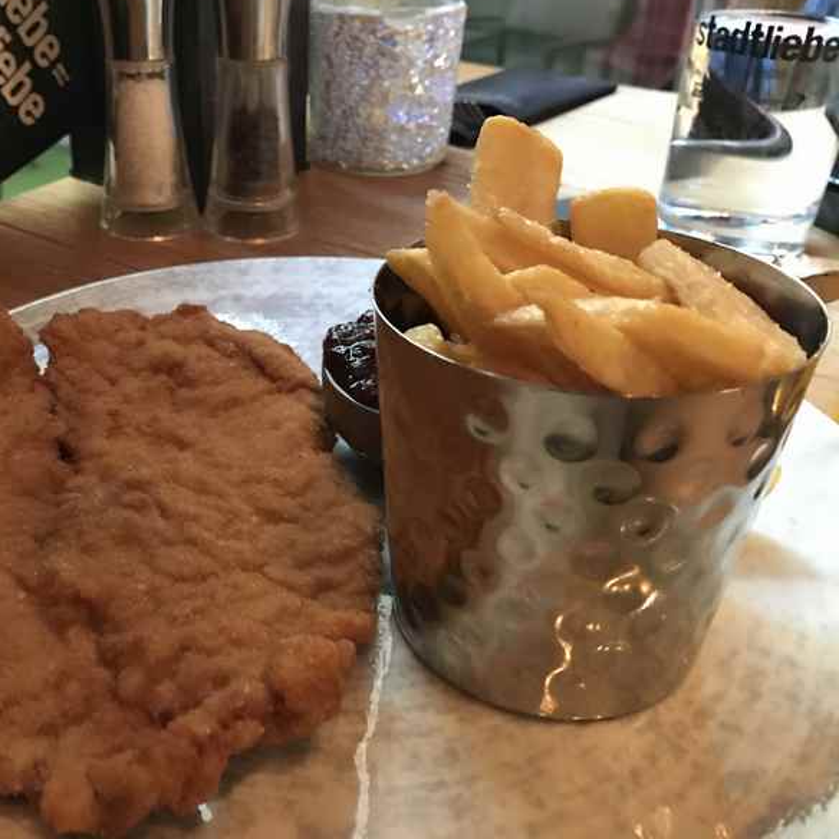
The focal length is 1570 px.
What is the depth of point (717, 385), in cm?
30.5
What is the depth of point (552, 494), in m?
0.32
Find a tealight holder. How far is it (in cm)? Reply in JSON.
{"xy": [382, 78], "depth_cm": 65.3}
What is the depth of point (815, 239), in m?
0.60
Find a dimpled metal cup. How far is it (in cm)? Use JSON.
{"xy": [573, 513], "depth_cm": 31.8}
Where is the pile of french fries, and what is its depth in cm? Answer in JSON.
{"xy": [578, 286], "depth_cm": 31.8}
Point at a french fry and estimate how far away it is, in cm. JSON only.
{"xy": [700, 346], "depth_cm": 29.7}
